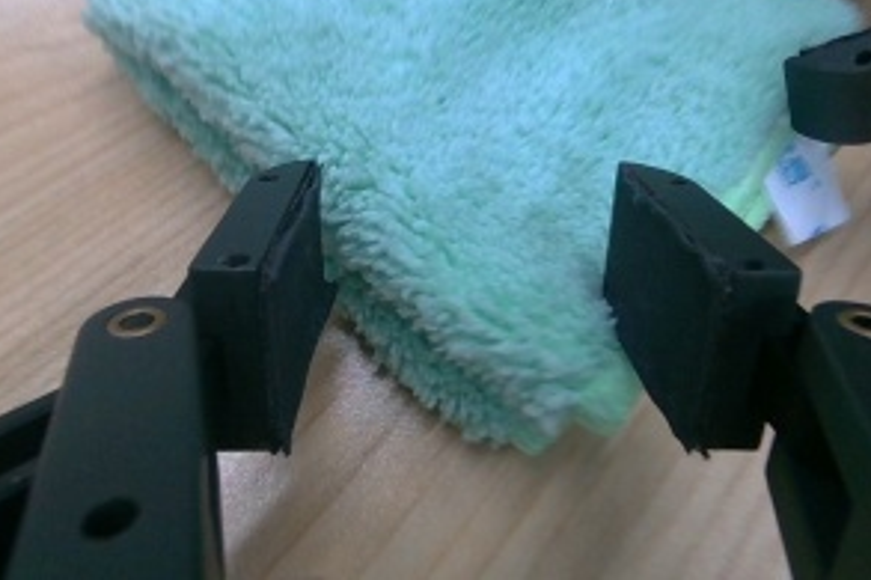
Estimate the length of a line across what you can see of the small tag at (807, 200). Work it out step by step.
Actual size ≈ 1.9 cm
Edge pixels: (789, 146), (819, 233)
Apparent size = sqrt((819 - 789)^2 + (233 - 146)^2) = 92 px
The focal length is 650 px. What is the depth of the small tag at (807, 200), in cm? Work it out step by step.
Depth = focal length * actual size / apparent size = 650 * 1.9 / 92 = 13.4 cm
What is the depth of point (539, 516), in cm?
11.0
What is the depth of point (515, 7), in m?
0.126
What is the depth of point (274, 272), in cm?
7.5
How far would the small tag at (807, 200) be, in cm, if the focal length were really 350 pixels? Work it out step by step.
Depth = focal length * actual size / apparent size = 350 * 1.9 / 92 = 7.2 cm
